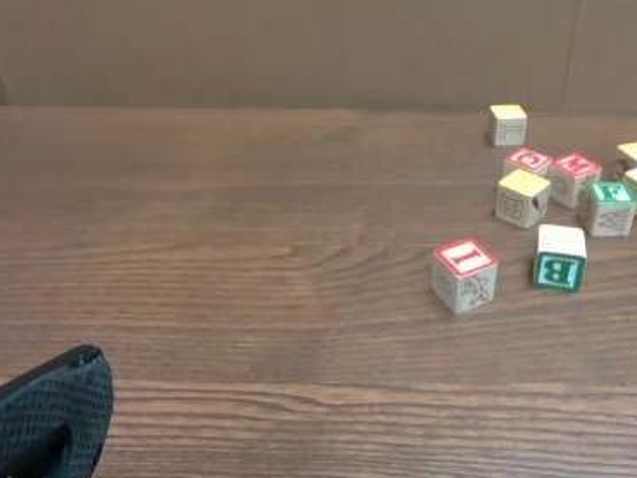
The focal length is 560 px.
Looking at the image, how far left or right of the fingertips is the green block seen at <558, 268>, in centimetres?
10.3 right
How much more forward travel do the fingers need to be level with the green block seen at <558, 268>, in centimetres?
22.5
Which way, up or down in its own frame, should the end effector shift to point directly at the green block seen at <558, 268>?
down
